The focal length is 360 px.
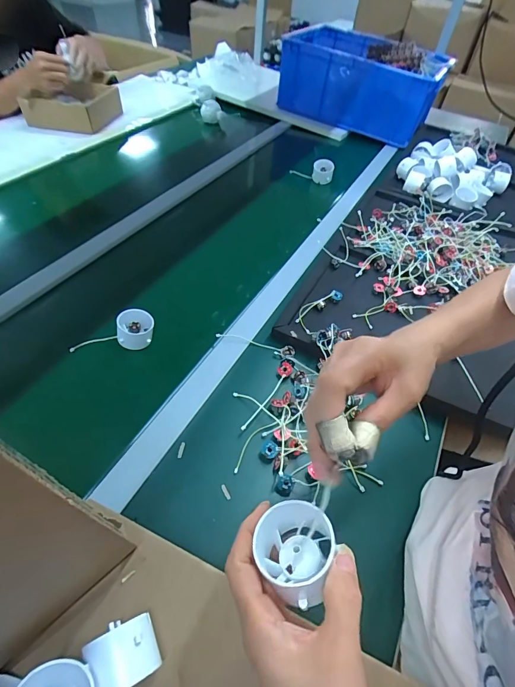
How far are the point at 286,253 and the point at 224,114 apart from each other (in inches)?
29.46

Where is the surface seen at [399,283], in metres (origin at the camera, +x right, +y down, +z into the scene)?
(0.254, -0.108, 0.640)

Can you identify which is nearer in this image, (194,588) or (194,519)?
(194,588)

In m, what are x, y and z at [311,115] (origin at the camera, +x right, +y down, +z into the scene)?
(0.176, -0.745, 1.166)

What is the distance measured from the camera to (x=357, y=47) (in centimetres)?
122.7

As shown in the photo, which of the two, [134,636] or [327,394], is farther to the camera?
[134,636]

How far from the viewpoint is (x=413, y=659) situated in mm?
312

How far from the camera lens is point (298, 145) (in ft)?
3.87

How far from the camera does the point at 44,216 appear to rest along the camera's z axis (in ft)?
3.71

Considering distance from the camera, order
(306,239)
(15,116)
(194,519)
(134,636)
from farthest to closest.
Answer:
1. (15,116)
2. (306,239)
3. (194,519)
4. (134,636)

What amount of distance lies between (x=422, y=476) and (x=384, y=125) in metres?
1.09

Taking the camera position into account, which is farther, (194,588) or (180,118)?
(180,118)

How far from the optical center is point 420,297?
65.1cm

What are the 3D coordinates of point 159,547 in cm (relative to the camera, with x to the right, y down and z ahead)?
(-8.9, 18.5, 32.3)

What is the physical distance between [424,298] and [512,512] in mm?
489

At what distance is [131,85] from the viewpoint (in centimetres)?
129.4

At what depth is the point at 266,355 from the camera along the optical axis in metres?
0.54

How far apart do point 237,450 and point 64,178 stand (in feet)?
3.15

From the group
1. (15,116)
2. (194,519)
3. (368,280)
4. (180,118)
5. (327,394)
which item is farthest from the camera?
(180,118)

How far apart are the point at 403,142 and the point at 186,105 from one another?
76.1 cm

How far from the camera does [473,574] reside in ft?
0.91

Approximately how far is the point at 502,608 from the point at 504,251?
731 mm

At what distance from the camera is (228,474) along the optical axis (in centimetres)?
41.6
